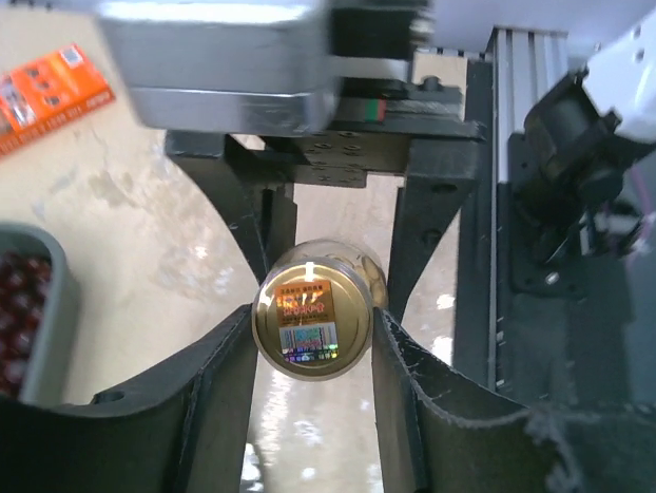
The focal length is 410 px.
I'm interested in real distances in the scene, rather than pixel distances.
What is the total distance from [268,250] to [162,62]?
0.361 ft

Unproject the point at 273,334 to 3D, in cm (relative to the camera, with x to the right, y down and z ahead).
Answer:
(-1.7, 2.8, 13.3)

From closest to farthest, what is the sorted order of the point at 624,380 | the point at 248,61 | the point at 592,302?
1. the point at 248,61
2. the point at 624,380
3. the point at 592,302

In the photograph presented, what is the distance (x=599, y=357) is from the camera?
13.95 inches

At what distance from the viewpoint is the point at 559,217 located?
1.278 ft

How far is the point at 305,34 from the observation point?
2.66 inches

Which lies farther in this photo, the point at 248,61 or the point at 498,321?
the point at 498,321

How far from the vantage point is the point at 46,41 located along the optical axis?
0.58 metres

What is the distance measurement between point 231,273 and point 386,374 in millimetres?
325

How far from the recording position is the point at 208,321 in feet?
1.28

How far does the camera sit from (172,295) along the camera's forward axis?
1.319ft

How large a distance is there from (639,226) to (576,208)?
92 millimetres

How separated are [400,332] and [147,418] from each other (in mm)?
77

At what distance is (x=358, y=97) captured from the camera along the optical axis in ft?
0.41

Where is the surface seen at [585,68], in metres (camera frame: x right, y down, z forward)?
(0.192, -0.133, 0.300)

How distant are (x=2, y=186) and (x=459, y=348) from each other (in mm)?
522

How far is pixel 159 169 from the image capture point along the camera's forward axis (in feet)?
1.56

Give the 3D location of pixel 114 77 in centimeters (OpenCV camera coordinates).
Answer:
(-28.2, -22.3, 54.8)

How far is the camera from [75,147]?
49.3 cm

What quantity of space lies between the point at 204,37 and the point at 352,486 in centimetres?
34.1

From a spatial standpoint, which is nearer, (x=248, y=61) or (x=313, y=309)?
(x=248, y=61)

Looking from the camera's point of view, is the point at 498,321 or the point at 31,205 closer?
the point at 498,321

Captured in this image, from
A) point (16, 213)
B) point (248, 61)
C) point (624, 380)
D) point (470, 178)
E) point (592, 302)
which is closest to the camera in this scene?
point (248, 61)
